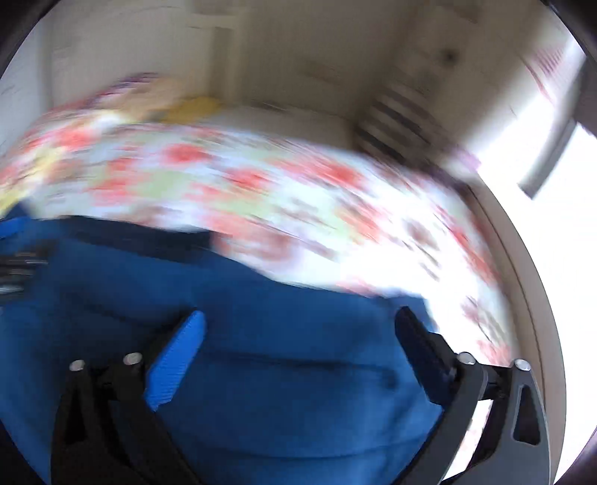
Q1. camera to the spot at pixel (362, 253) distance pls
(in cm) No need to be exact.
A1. I'd estimate 22 cm.

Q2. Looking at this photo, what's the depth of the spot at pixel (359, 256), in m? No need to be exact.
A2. It's 0.22 m away.

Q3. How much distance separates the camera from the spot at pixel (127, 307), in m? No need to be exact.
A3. Approximately 0.11 m.

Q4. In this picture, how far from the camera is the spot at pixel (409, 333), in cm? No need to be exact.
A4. It's 9 cm away.

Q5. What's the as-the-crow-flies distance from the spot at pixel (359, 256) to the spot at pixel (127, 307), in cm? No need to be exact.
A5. Straight line: 20 cm.

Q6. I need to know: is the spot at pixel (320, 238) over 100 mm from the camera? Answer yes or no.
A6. Yes.

